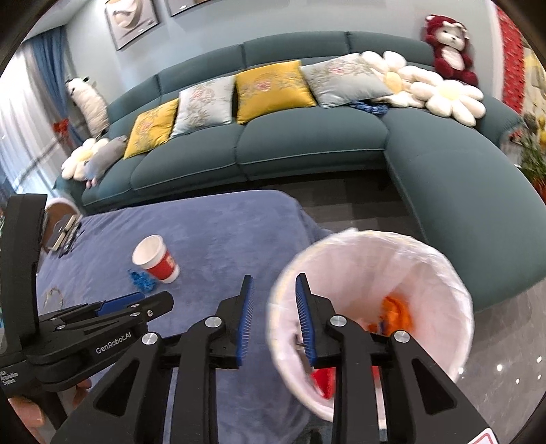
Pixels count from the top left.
**Question:** How far away does the teal sofa at [307, 150] sit from the point where this was shot? Use millimetres. Digits only.
**Answer:** 870

**Question:** How far away does pixel [182, 145] sit from the point where this was shot? Use millimetres. Digits only.
**Answer:** 1044

**Question:** How far away does pixel [119, 166] sit from the point where this was shot? Use millimetres. Digits only.
**Answer:** 1153

**Question:** How far away does pixel [166, 144] sit from the point where this was shot? Use millimetres. Digits only.
**Answer:** 1109

